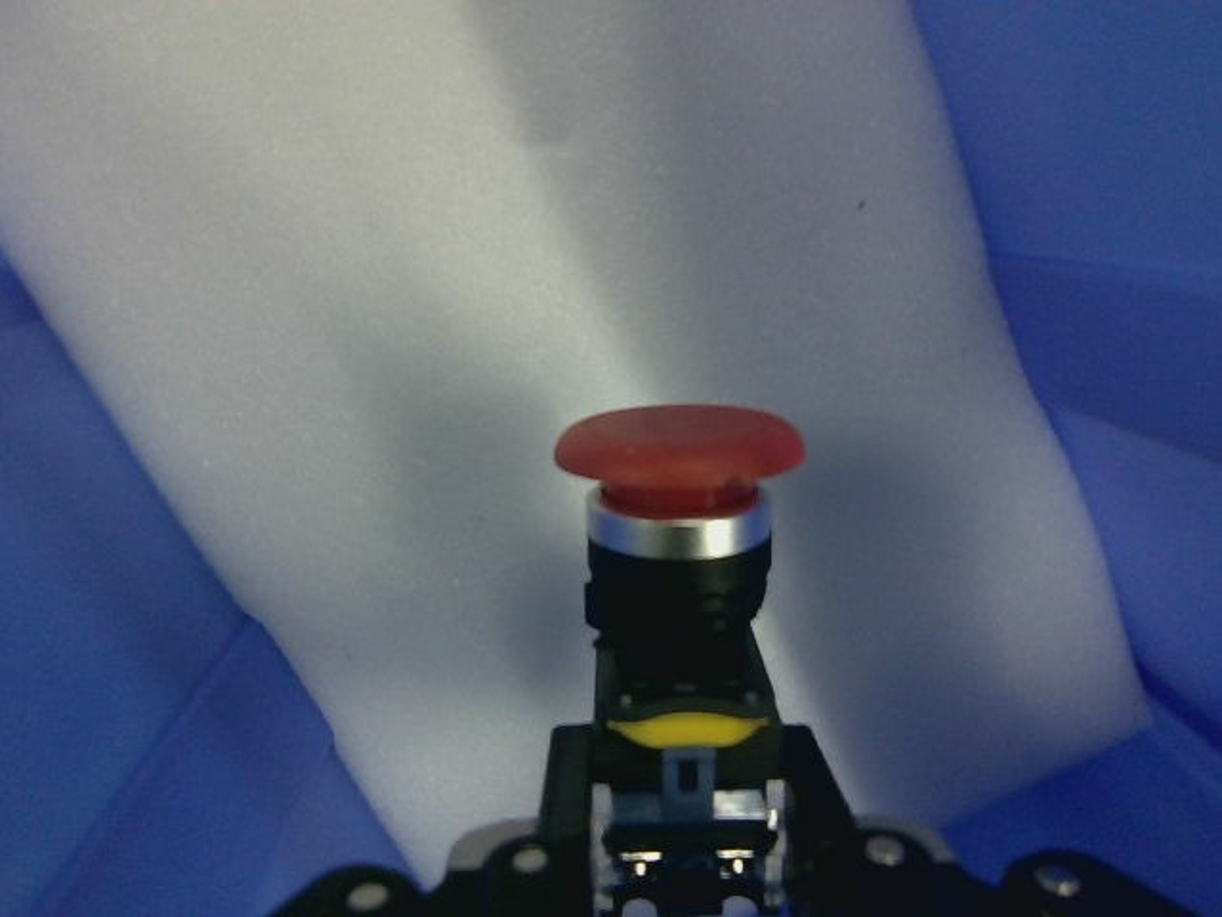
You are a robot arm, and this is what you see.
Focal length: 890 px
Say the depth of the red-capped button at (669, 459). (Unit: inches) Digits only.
5.4
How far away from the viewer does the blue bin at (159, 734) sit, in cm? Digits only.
15.1
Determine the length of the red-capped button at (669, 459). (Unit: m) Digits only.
0.040
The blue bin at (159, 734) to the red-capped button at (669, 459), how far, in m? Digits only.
0.099
